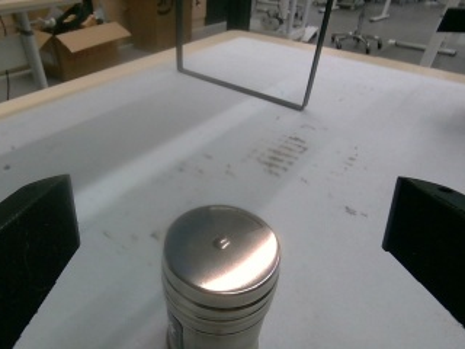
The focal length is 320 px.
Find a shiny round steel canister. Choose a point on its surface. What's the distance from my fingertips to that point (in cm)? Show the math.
Where the fingertips would meet: at (225, 195), depth ≈ 11.4 cm
Shiny round steel canister: at (220, 266), depth ≈ 10.0 cm
Ahead = object depth − fingertip depth = 10.0 − 11.4 = -1.4 cm
Right of the fingertips ≈ -0.3 cm
Down from the fingertips ≈ 2.2 cm
Total distance = √(ahead² + right² + down²) = √((-1.4)² + (-0.3)² + 2.2²) = 2.6 cm
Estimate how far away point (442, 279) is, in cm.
7.2
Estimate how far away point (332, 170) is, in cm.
27.6
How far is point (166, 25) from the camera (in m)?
2.701
